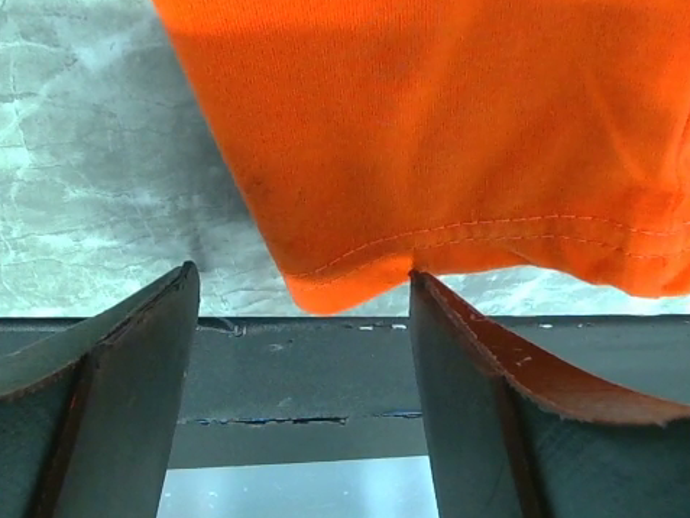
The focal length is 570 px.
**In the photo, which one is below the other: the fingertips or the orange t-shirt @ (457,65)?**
The fingertips.

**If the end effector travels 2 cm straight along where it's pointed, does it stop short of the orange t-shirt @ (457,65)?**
No.

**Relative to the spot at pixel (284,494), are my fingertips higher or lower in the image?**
Higher.

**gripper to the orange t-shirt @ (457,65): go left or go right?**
Right.

